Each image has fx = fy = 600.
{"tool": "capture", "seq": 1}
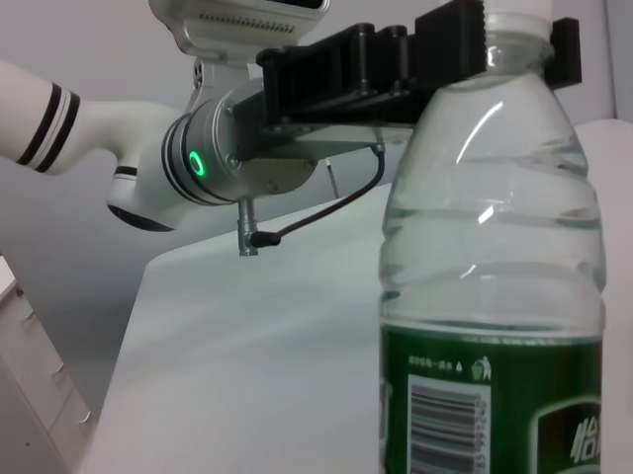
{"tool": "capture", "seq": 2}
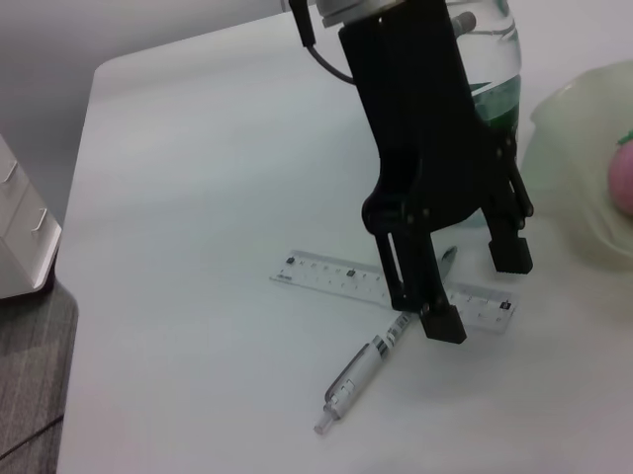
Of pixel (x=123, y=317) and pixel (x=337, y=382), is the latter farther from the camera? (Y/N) N
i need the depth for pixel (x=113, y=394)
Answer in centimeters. About 36 cm
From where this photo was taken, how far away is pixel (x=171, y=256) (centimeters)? About 44 cm
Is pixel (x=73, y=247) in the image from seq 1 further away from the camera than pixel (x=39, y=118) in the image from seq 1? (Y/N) Y
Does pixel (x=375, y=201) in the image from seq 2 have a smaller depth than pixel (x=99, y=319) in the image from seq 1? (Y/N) Y
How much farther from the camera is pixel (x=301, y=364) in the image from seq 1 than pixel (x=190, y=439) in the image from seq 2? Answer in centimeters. 13 cm
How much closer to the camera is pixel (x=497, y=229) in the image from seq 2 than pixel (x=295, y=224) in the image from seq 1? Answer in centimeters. 34 cm
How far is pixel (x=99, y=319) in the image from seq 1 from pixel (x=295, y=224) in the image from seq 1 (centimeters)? About 29 cm
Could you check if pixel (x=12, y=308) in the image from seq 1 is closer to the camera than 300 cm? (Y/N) Y
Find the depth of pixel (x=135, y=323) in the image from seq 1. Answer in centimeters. About 58 cm
